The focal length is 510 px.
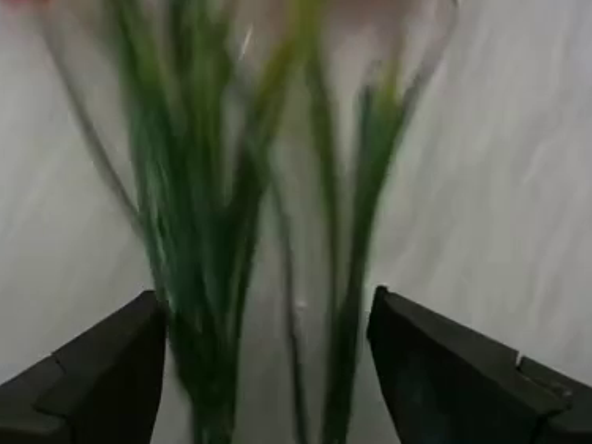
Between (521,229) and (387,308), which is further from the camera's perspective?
(521,229)

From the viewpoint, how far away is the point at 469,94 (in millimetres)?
143

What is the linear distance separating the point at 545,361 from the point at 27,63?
149 mm

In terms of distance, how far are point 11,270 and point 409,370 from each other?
0.299ft

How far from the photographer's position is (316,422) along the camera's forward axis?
0.118 meters

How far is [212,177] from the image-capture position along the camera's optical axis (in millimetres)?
124

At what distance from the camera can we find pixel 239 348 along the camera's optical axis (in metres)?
0.118

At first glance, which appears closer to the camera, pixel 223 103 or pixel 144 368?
pixel 144 368

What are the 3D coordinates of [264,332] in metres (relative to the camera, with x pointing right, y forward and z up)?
(-0.008, 0.120, -0.026)

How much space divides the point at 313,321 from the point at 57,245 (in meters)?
0.064

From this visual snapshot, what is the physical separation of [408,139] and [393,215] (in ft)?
0.067

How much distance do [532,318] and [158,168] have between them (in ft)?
0.317

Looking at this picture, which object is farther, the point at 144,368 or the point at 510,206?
the point at 510,206

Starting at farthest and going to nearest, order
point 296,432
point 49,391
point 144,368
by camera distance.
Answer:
point 296,432, point 144,368, point 49,391

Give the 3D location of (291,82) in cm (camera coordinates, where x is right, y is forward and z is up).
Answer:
(-0.2, 13.4, 3.6)

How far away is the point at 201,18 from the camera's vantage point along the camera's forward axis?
0.134 meters

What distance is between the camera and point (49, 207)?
119mm

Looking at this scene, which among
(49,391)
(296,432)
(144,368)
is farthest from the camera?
(296,432)

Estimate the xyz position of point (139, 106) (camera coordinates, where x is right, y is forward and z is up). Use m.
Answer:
(-0.040, 0.126, 0.029)

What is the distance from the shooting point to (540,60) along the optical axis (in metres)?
0.148

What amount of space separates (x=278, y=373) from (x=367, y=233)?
0.131ft

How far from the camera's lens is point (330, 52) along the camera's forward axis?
137mm

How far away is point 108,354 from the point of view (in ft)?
0.234
